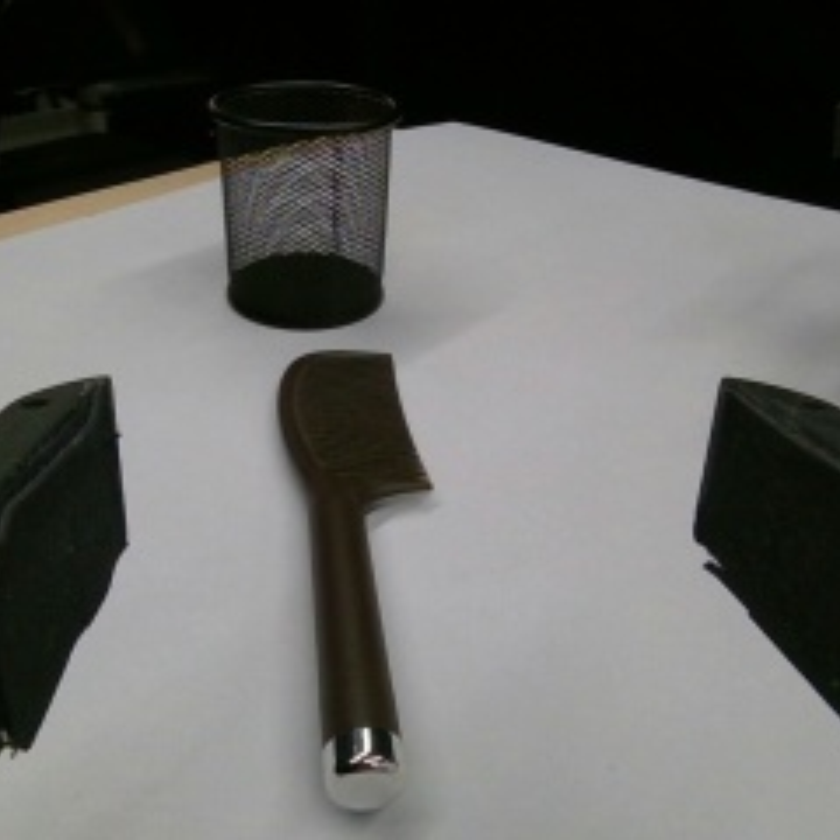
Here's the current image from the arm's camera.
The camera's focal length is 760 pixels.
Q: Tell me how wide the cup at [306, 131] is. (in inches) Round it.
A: Looks like 3 inches.
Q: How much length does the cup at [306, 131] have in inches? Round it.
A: Around 5 inches long.
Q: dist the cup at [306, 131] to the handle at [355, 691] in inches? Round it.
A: Around 9 inches.
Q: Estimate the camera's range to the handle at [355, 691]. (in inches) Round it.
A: Close to 7 inches.
